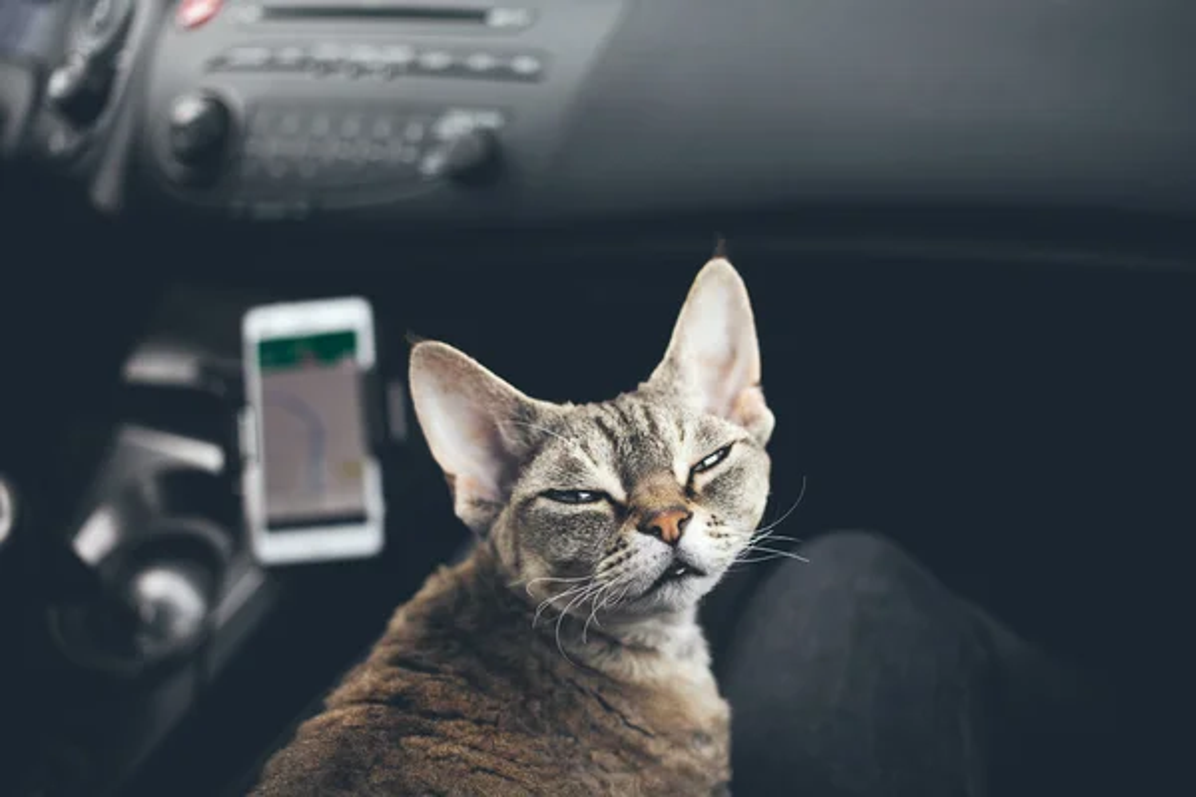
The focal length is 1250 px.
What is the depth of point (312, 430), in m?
0.79
